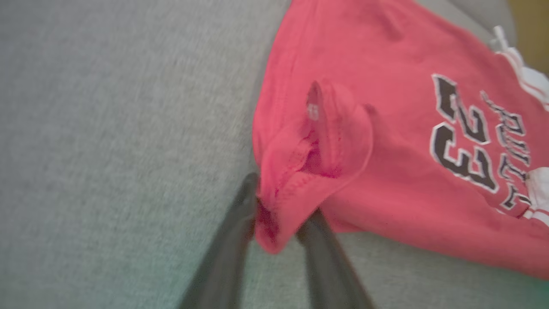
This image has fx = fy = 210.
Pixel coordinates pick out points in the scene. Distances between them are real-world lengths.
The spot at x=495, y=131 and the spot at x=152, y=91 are 31 cm apart.
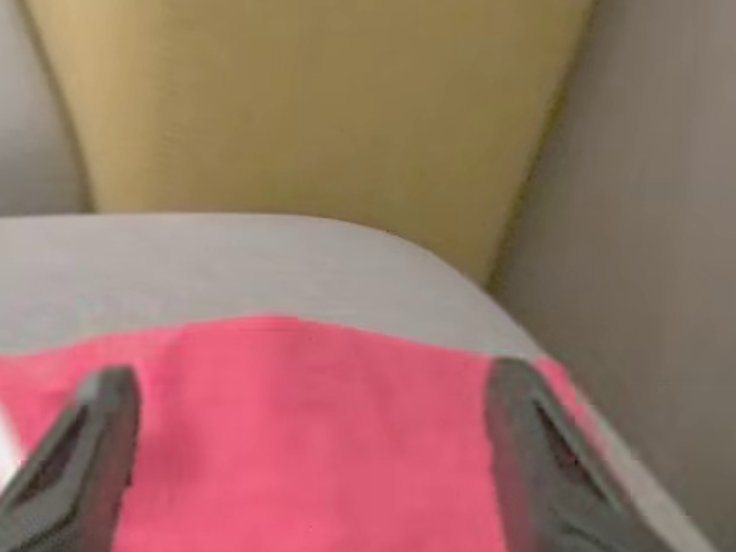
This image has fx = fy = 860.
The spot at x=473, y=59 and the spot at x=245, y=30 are 14 cm apart.
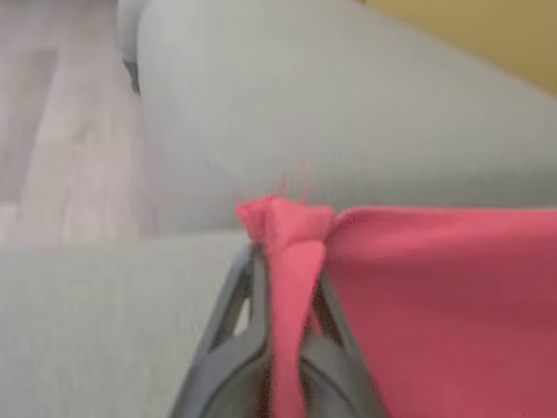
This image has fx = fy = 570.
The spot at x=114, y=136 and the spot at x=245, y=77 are 80 cm apart.
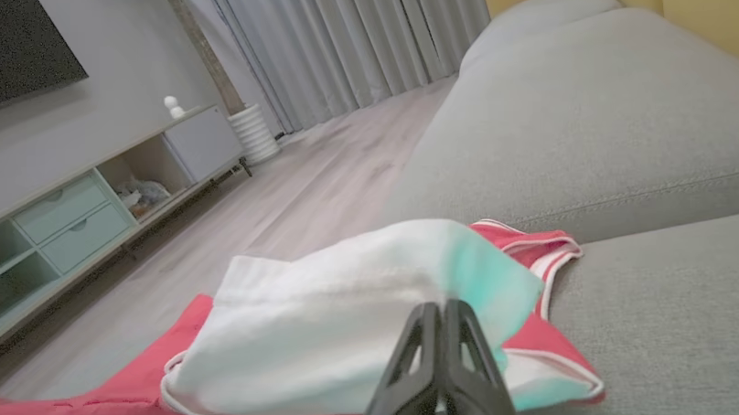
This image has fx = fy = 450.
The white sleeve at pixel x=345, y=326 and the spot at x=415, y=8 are 368 cm apart.
